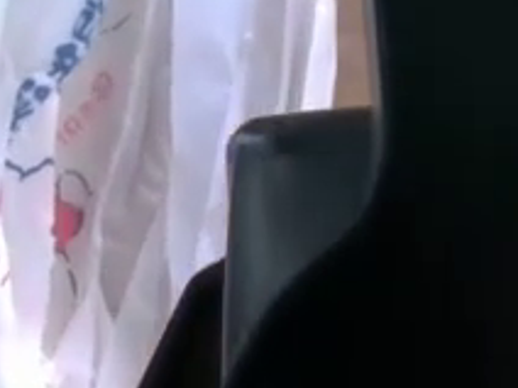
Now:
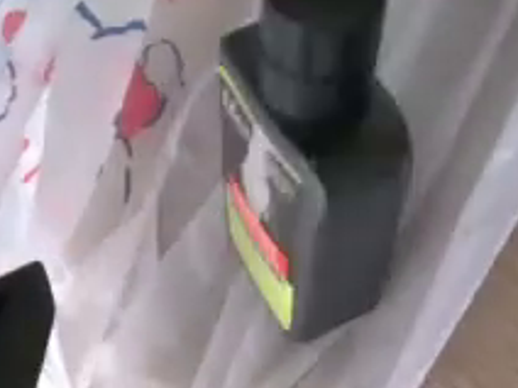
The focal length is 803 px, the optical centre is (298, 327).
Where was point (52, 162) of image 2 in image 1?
[17, 269]
